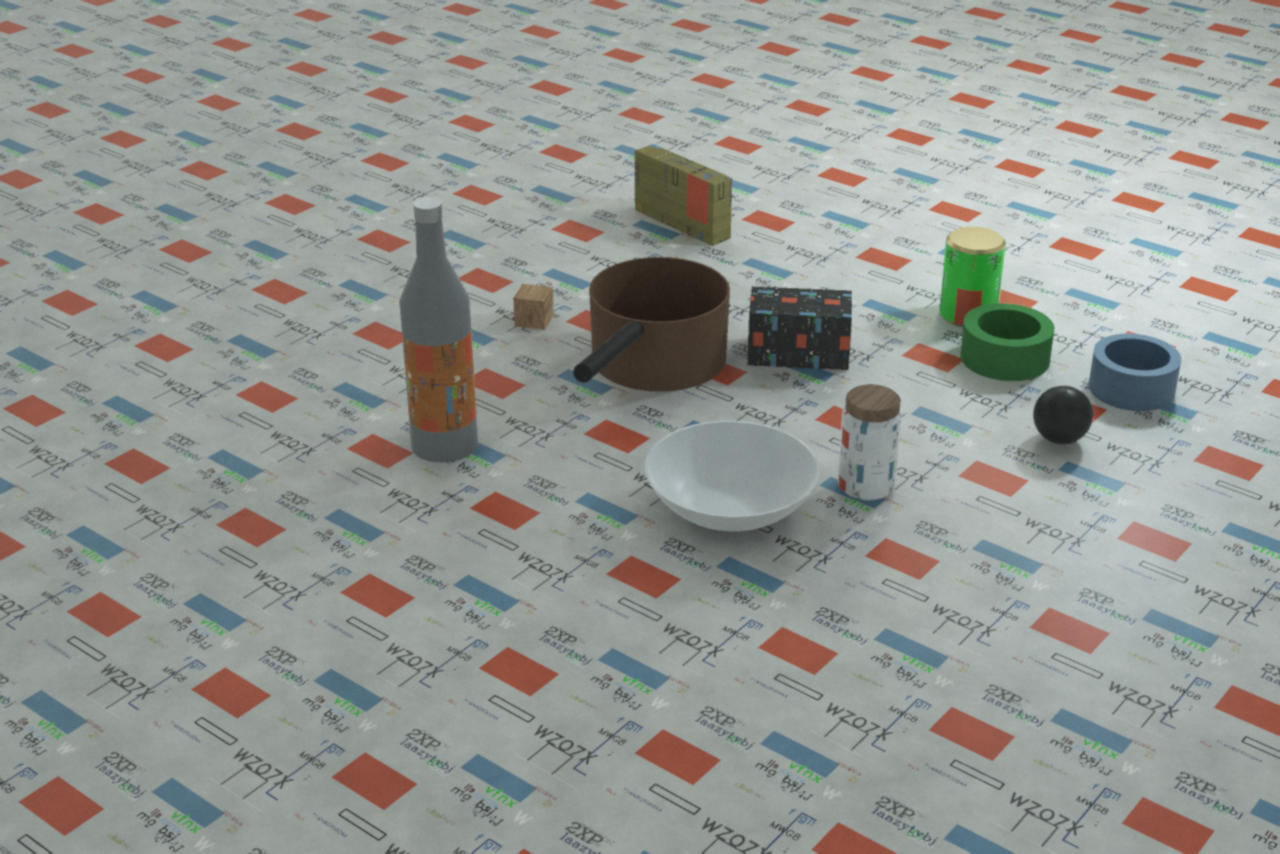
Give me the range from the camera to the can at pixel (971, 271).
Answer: Approx. 2.24 m.
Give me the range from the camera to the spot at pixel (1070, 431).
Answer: Approx. 2.02 m.
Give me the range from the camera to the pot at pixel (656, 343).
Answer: Approx. 2.12 m.
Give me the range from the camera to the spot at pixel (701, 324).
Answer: Approx. 2.12 m.
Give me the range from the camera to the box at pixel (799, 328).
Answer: Approx. 2.17 m.
